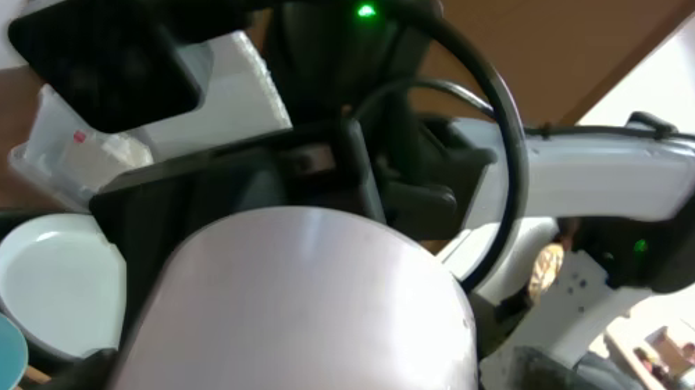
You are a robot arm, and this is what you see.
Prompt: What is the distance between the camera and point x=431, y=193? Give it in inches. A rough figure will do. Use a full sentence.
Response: Point x=431, y=193 sits 9 inches from the camera.

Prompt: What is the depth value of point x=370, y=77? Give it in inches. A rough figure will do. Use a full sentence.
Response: Point x=370, y=77 lies at roughly 8 inches from the camera.

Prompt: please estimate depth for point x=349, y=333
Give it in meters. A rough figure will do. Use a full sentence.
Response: The z-distance from the camera to point x=349, y=333 is 0.07 meters.

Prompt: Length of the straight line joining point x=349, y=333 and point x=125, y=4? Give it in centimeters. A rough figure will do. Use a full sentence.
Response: Taking depth into account, point x=349, y=333 and point x=125, y=4 are 10 centimeters apart.

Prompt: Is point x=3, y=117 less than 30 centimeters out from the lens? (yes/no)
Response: no

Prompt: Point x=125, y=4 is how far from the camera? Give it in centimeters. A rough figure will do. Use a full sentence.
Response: Point x=125, y=4 is at a depth of 11 centimeters.

